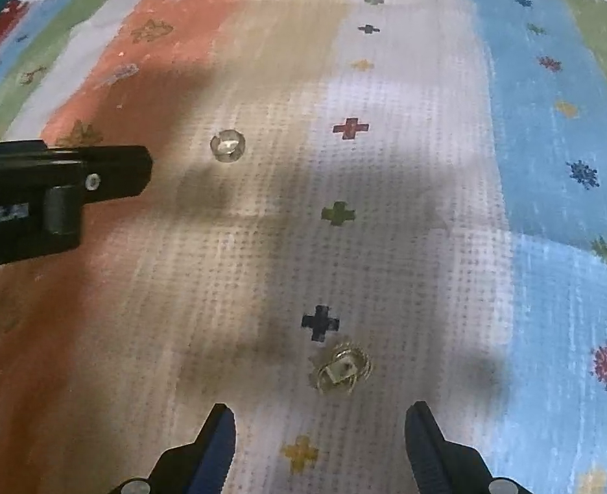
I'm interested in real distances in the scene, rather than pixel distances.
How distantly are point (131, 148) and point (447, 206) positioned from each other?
14.3cm

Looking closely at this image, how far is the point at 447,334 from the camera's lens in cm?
15.9

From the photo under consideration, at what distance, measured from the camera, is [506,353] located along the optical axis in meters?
0.152

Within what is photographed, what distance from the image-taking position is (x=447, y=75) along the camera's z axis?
238 millimetres

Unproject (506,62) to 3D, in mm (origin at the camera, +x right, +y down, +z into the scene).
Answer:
(143, -142, 244)

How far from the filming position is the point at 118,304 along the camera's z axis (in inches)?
7.33

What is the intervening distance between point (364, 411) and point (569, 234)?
0.138 meters

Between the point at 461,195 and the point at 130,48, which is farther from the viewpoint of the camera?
the point at 130,48

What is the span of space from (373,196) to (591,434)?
156mm

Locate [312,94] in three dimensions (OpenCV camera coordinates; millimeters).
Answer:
(4, -96, 237)

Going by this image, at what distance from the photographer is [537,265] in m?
0.168

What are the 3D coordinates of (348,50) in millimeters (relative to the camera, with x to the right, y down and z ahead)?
(29, -139, 256)

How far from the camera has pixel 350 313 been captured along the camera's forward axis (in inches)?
6.71

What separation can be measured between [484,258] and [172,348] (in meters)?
0.150

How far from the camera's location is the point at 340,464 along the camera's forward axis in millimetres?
141

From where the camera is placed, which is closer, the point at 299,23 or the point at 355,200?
the point at 355,200

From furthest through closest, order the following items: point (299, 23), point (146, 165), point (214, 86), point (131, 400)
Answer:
1. point (299, 23)
2. point (214, 86)
3. point (131, 400)
4. point (146, 165)

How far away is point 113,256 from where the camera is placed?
7.86 inches

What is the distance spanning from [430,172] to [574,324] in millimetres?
105

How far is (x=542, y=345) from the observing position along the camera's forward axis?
15.1 centimetres

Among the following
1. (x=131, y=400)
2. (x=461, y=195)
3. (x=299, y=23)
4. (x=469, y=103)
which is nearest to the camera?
(x=131, y=400)

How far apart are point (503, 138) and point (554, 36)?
0.174 metres

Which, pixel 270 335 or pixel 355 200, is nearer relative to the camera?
pixel 270 335
